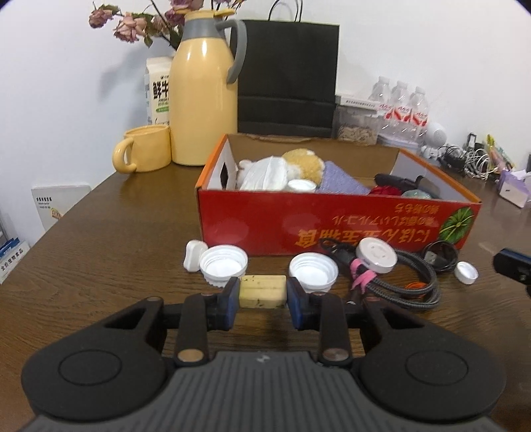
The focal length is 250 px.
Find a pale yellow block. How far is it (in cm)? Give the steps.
Pixel: (262, 292)
Edge pixels: (262, 274), (262, 308)
Size in the image = 308 − 274 = 34 px
Actual size ≈ 2.0 cm
Depth = focal length × actual size / size in the image = 250 × 2.0 / 34 = 14.7 cm
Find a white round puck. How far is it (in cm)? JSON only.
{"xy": [377, 256], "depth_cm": 20.5}
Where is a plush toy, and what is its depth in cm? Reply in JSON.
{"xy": [303, 161], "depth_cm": 32.2}
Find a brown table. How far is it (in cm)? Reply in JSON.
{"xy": [99, 266], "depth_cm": 21.0}
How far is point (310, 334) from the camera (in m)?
0.165
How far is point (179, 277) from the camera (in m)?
0.208
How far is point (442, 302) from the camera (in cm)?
18.2
